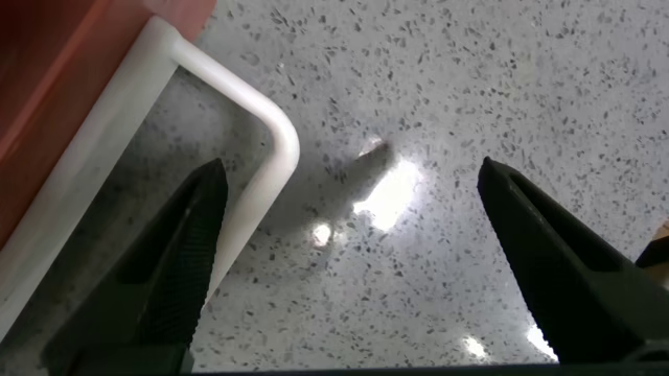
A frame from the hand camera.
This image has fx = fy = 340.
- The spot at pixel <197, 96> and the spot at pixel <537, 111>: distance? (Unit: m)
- 0.167 meters or so.
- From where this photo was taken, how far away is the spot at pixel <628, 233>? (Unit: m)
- Close to 0.207 meters.
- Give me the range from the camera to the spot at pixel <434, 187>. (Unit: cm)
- Around 17.0 centimeters.
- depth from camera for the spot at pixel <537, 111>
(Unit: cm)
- Estimated at 17.5 centimeters.
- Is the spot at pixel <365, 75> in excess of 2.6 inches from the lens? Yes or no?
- yes
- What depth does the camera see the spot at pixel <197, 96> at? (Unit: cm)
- Looks like 13.7 centimeters.
